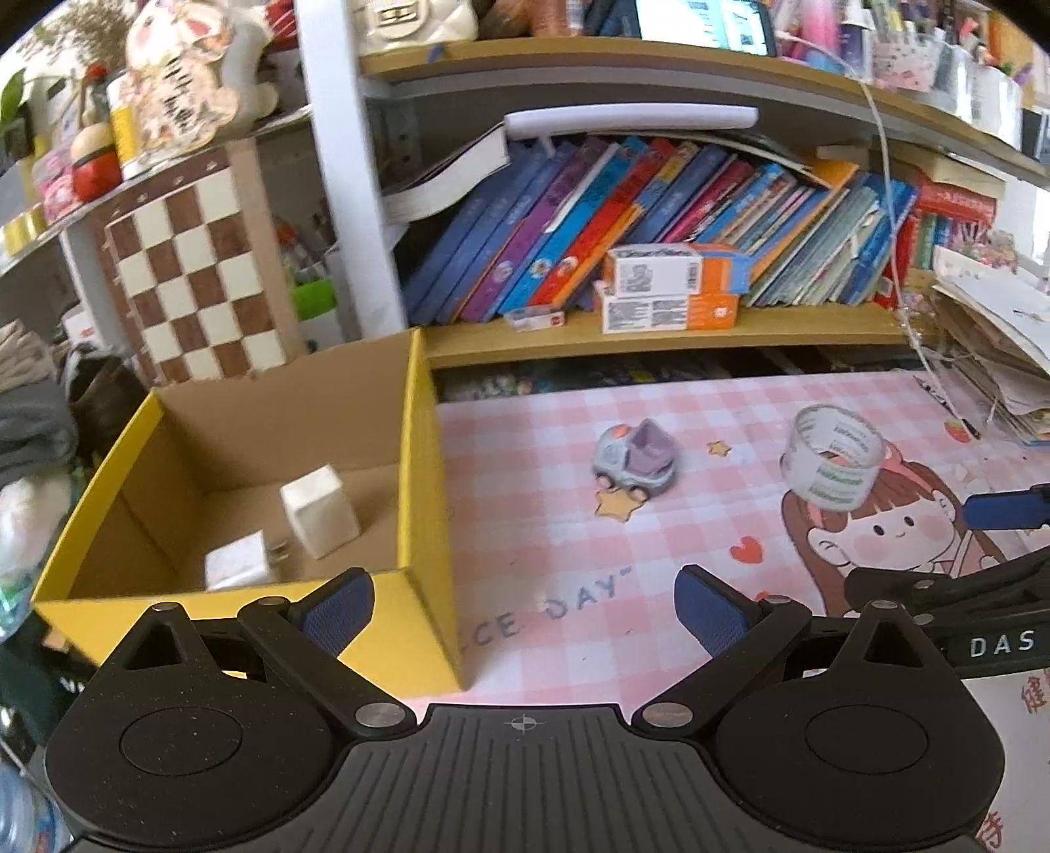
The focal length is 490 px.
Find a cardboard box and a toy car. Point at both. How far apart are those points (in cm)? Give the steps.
Cardboard box: pixel (198, 466), depth ≈ 36.6 cm
Toy car: pixel (636, 460), depth ≈ 34.1 cm
Offset across the image ≈ 37.0 cm
Depth offset = 36.6 − 34.1 = 2.5 cm
Straight-line distance = √(offset across the image² + depth offset²) = √(37.0² + 2.5²) = 37.1 cm
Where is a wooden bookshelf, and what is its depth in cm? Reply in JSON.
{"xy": [457, 344], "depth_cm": 48.6}
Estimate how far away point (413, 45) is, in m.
0.283
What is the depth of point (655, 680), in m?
0.247
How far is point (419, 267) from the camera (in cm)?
48.9
